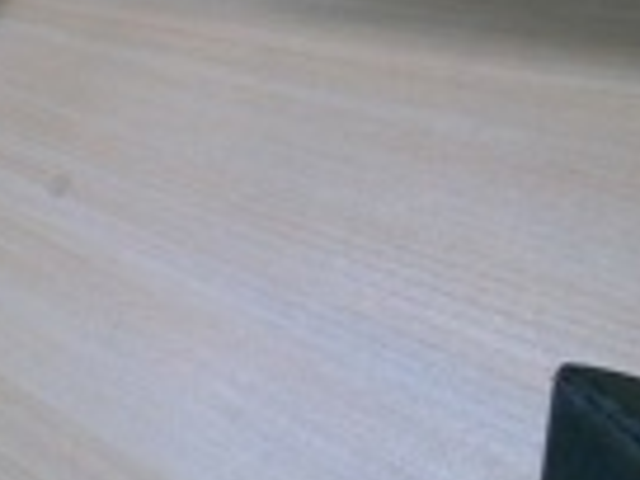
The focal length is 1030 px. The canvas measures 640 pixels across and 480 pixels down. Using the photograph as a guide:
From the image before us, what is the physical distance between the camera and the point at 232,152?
0.681ft

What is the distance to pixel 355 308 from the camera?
175 millimetres

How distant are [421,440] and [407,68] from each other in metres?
0.076

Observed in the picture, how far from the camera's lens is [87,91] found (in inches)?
9.42

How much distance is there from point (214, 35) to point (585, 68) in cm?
8.3

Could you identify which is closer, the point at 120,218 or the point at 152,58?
the point at 120,218

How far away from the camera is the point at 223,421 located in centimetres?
17.2

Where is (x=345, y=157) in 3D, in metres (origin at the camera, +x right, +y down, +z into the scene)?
(0.004, -0.015, 0.194)

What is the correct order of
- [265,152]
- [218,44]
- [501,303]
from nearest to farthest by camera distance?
[501,303] → [265,152] → [218,44]

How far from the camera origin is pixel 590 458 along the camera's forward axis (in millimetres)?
94

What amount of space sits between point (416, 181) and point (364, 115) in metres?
0.021

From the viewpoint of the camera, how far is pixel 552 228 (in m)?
0.169

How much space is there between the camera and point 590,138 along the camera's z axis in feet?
0.575

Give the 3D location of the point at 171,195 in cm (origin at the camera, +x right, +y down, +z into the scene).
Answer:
(-3.0, -0.9, 20.8)

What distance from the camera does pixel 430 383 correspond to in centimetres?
16.2

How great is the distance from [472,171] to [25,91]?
122 mm

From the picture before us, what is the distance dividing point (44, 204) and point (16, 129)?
0.098ft

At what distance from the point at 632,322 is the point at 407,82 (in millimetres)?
66

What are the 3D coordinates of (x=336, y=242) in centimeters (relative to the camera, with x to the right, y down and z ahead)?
(0.2, 0.1, 18.4)

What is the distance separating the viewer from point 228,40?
0.227m

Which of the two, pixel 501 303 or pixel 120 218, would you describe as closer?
pixel 501 303

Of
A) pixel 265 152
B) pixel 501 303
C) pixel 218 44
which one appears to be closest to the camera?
pixel 501 303
